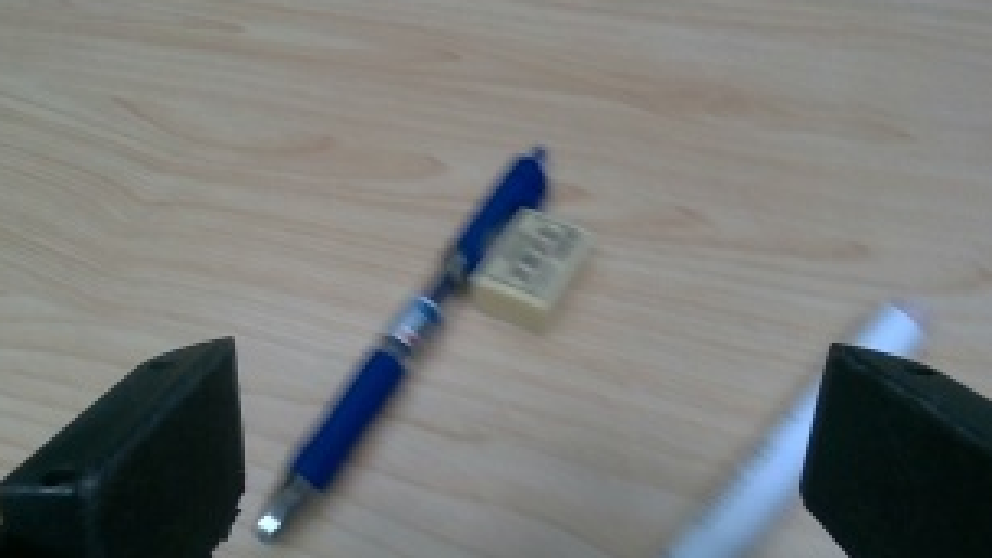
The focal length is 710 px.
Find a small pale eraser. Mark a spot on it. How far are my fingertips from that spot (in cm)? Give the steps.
Where the fingertips would meet: at (508, 403), depth ~ 11.2 cm
Small pale eraser: at (536, 256), depth ~ 19.5 cm
Ahead = object depth - fingertip depth = 19.5 - 11.2 = 8.3 cm
Right of the fingertips ~ 1.5 cm
Down from the fingertips ~ -3.4 cm
Distance = sqrt(ahead**2 + right**2 + down**2) = sqrt(8.3**2 + 1.5**2 + (-3.4)**2) = 9.1 cm
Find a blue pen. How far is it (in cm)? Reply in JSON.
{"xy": [324, 451], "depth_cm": 16.8}
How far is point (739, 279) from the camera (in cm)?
20.3
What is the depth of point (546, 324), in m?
0.20
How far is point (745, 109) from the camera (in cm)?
24.8
